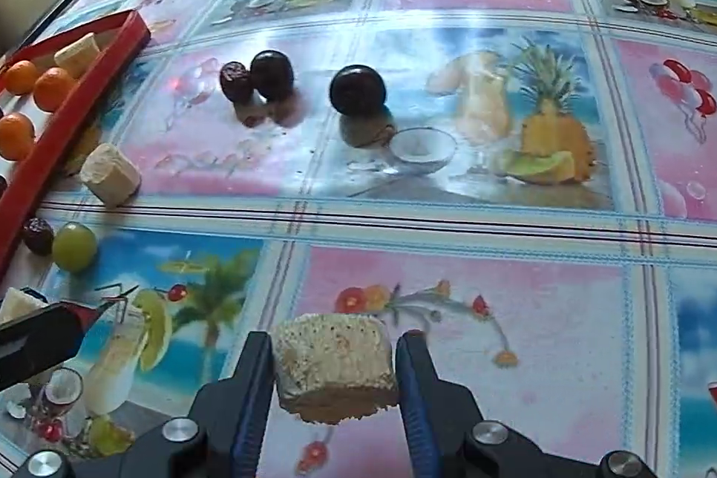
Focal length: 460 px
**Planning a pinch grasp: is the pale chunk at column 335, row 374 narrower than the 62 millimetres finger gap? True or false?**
True

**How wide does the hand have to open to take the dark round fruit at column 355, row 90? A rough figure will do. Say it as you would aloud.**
Twenty-seven millimetres

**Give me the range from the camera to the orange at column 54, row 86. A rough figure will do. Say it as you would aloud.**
Two hundred ninety-one millimetres

